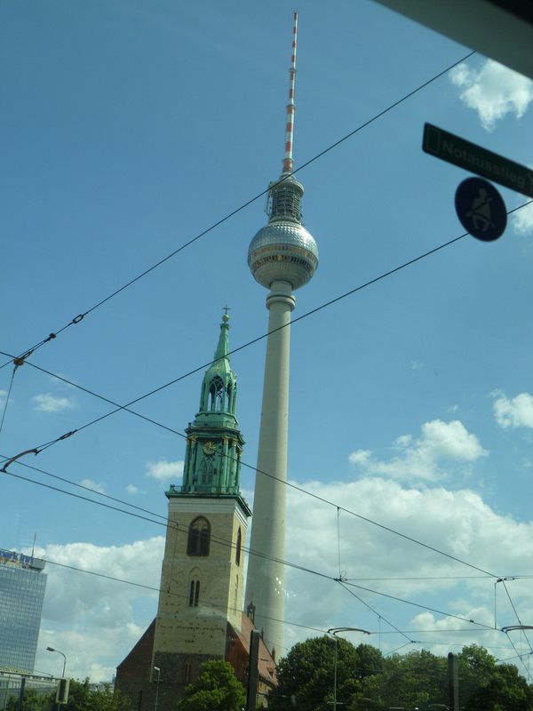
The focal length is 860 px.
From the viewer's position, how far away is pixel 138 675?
254 ft

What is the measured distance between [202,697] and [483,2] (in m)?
65.8

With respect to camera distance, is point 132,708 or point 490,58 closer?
point 490,58

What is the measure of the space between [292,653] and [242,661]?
9.06 m

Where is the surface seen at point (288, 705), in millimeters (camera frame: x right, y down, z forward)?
(1691, 27166, 66750)

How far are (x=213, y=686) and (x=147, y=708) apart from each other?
11.9 metres

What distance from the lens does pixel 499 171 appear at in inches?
244

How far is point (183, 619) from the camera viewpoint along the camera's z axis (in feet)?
258

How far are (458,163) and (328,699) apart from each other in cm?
6259

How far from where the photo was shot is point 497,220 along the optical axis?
21.1ft

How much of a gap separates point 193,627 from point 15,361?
61.4 metres

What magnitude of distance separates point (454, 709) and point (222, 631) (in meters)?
45.7

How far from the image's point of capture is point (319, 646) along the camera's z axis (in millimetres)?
68500

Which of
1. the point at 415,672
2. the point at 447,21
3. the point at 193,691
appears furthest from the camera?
the point at 193,691

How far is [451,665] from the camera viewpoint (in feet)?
118

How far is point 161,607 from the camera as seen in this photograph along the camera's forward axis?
261 ft

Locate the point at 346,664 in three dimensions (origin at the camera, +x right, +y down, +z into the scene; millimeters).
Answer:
(6034, 23429, 65188)

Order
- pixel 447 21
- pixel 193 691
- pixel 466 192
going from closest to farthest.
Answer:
1. pixel 447 21
2. pixel 466 192
3. pixel 193 691

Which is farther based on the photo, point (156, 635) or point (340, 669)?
point (156, 635)

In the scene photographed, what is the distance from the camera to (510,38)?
17.1 feet

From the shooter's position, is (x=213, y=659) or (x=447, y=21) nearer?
(x=447, y=21)

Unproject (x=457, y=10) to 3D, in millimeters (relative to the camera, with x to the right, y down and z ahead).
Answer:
(1134, -2053, 5109)

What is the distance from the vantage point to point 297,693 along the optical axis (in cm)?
6619
